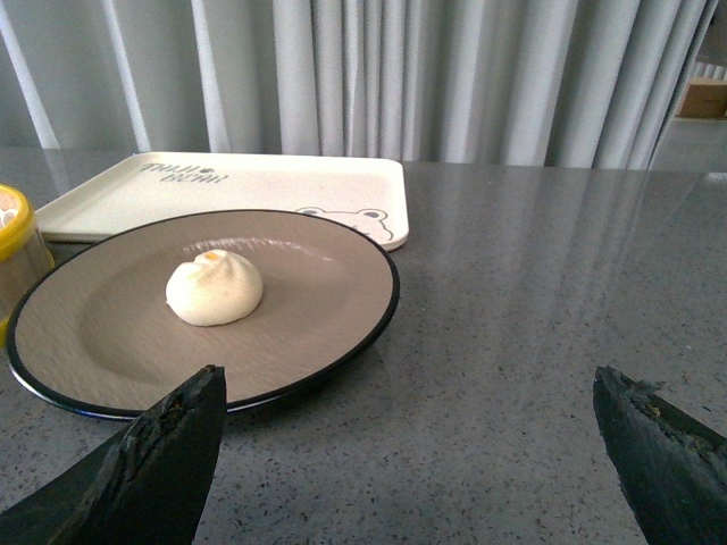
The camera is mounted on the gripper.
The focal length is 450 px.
Query: Estimate how far the plate located at 99,346 sits to the left or right of the gripper tips. I need it in centimetres. Reply in plain English.
Result: The side offset from the fingertips to the plate located at 99,346 works out to 16 centimetres left.
Query: camera to the plate located at 99,346 distance pls
I need it in centimetres. Reply in plain English.
Result: The plate located at 99,346 sits 25 centimetres from the camera.
